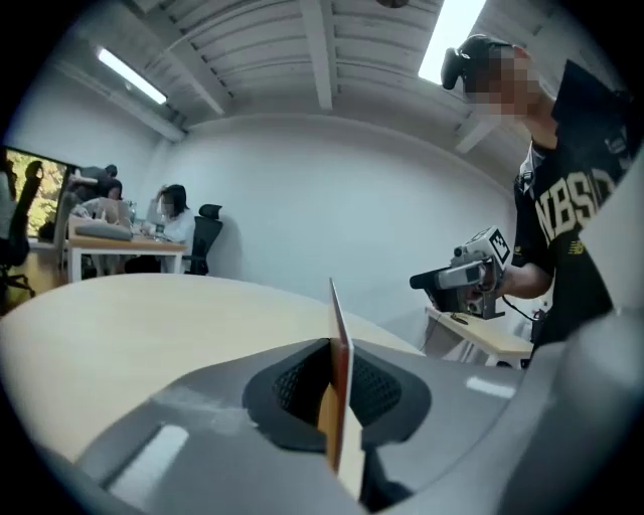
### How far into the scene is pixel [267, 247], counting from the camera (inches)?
60.6 inches

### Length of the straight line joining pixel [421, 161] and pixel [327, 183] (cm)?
113.3 centimetres

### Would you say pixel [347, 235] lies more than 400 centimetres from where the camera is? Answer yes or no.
No

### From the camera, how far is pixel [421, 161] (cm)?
140.2 centimetres

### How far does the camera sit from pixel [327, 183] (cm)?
148.0 centimetres

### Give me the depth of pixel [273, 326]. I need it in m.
0.371 metres

